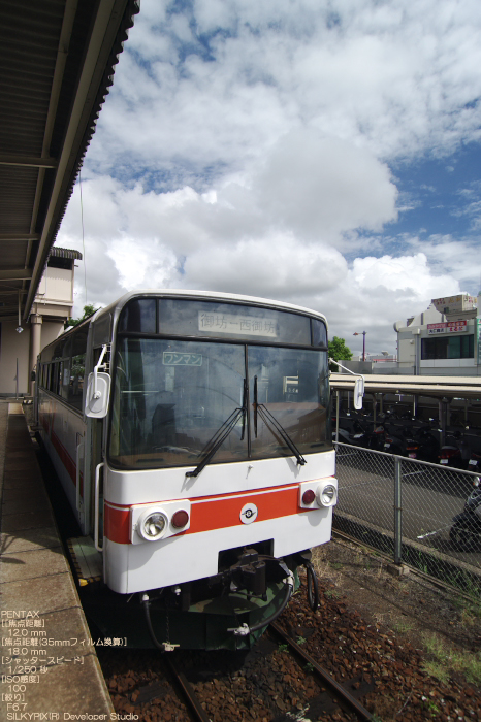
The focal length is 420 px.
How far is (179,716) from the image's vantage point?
3.05 meters

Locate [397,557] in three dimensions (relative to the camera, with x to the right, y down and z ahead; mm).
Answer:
(1988, 2483, 5363)

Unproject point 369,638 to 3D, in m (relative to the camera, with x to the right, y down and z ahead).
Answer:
(1.18, 2.56, 3.91)

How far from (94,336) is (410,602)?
4359mm

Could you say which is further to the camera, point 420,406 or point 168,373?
point 420,406

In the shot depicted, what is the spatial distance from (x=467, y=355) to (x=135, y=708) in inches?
1122

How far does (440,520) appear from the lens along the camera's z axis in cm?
676

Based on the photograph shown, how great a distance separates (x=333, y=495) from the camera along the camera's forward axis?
13.4 ft

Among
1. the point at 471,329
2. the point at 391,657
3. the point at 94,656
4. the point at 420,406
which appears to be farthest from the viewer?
the point at 471,329

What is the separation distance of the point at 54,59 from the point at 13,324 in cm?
2401

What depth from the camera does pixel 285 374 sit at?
3.96 m

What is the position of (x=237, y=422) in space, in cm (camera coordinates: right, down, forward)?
(-2, 52, 358)

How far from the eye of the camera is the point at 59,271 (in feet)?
79.8

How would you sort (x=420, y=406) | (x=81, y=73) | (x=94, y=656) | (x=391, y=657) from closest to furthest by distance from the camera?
(x=94, y=656) < (x=391, y=657) < (x=81, y=73) < (x=420, y=406)

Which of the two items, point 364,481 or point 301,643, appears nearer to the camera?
point 301,643

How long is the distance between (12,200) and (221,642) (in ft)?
27.0

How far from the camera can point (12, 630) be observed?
3223mm

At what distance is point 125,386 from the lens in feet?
10.5

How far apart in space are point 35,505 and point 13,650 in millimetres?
3303

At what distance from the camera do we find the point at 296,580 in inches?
161

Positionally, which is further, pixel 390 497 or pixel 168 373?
pixel 390 497

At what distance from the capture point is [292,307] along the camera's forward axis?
410cm

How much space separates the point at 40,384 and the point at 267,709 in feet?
33.4
